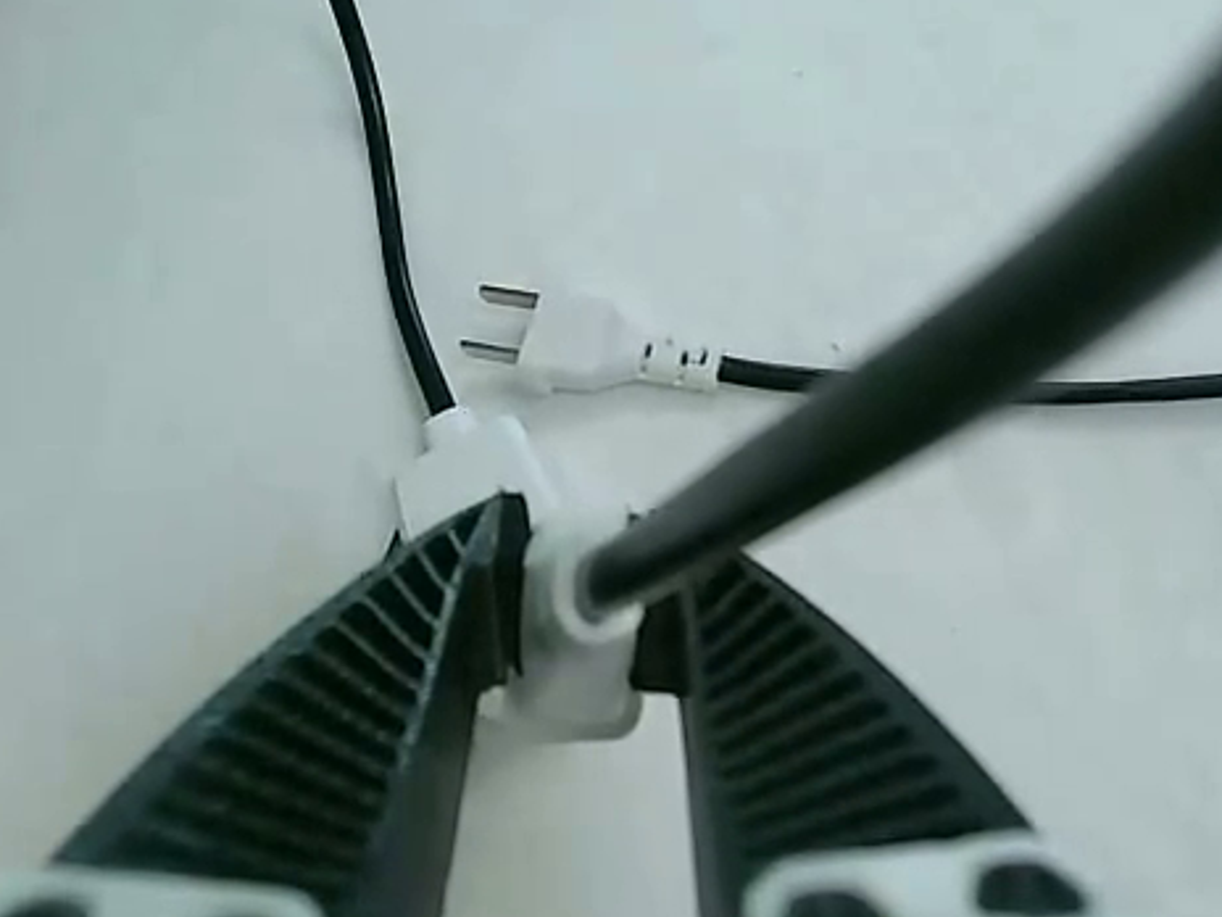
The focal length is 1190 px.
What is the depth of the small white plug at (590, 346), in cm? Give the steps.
Real size ≈ 1.7 cm
Edge pixels: (586, 390), (596, 298)
Size in the image = √((596 - 586)² + (390 - 298)²) = 93 px
Depth = focal length × real size / size in the image = 1190 × 1.7 / 93 = 21.8 cm
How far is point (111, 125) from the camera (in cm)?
30.1
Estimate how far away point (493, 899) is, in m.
0.204
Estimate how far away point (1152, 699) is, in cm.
18.5
